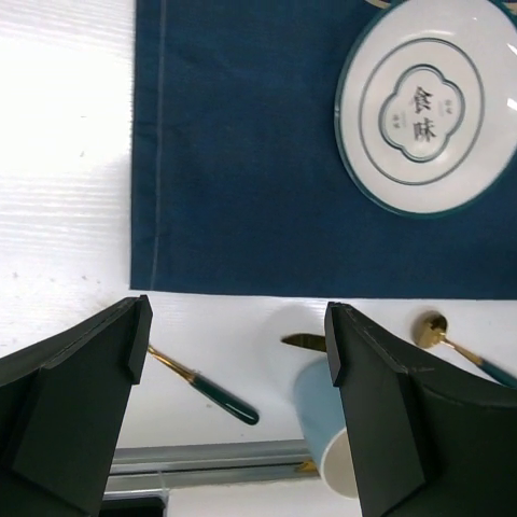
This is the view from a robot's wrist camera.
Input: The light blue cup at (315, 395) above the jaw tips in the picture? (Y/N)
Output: N.
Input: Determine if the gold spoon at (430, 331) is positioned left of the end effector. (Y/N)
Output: N
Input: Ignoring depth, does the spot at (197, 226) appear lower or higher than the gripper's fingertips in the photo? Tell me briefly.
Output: The spot at (197, 226) is higher in the photo.
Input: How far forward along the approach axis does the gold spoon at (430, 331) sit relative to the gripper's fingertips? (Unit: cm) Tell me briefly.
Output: 13.5 centimeters in the pointing direction.
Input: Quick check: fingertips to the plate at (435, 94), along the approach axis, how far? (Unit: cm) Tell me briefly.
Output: 25.3 centimeters from the fingertips.
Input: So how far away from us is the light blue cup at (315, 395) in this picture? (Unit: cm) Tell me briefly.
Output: Approximately 38.1 centimeters.
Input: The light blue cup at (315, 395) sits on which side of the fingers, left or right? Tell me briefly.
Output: right
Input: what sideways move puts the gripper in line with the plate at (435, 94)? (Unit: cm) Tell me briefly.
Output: Probably 15.8 centimeters right.
